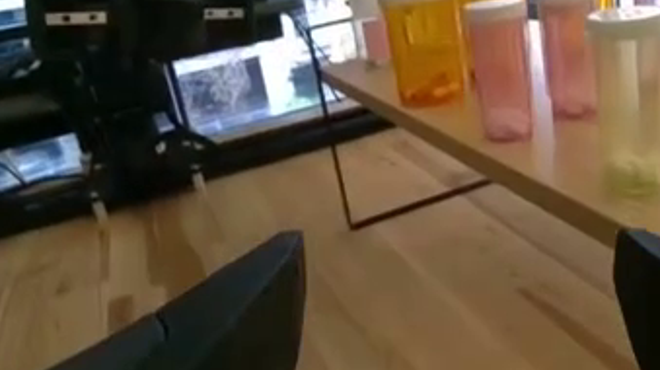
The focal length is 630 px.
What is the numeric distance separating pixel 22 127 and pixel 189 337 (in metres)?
1.059

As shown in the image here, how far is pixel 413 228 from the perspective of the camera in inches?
21.15

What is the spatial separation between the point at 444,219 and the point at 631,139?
0.341 metres

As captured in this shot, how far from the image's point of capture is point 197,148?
76.8 cm

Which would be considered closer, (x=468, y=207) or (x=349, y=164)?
(x=468, y=207)

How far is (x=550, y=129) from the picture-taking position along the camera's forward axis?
28.2cm

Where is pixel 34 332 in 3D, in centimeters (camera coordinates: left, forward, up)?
(21.9, 50.9, -10.9)

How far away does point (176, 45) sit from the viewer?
1.851 ft

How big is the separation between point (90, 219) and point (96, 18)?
0.831 feet

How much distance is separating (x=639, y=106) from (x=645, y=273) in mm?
127

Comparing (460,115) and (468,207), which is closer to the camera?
(460,115)

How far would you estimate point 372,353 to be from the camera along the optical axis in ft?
1.296

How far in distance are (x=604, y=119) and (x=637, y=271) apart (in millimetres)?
128

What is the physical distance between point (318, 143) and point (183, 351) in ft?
2.349

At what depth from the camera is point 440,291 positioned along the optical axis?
17.35 inches

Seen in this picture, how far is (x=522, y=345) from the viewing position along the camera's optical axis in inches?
14.53

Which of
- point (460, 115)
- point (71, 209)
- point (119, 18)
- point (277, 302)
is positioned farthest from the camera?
point (71, 209)

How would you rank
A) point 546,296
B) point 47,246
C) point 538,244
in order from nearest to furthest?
1. point 546,296
2. point 538,244
3. point 47,246

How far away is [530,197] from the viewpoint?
24.1 cm

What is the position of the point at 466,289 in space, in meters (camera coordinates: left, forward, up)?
(-0.096, 0.436, -0.072)

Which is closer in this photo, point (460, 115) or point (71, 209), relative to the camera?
point (460, 115)

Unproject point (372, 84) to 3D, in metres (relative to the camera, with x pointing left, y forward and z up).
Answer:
(-0.030, 0.423, 0.068)

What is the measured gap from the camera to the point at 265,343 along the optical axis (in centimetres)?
8.7
